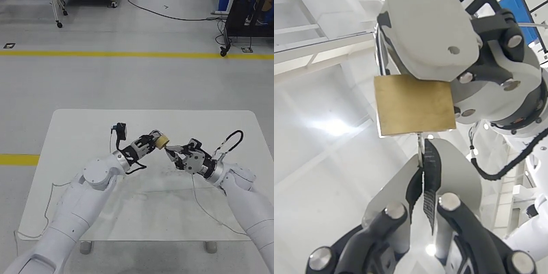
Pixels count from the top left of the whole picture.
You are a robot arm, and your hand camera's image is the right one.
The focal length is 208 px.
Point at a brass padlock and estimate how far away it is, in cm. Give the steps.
Location: (415, 105)
Endpoints: (376, 106), (452, 100)
Size in the image = sqrt((452 - 376)^2 + (106 - 100)^2) = 76 px
Real size ≈ 4.5 cm
Distance = focal length * real size / size in the image = 208 * 4.5 / 76 = 12.3 cm
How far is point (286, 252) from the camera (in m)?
2.364
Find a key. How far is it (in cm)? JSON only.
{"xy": [420, 151], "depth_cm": 14.0}
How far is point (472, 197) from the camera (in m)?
0.107
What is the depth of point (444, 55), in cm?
10.3
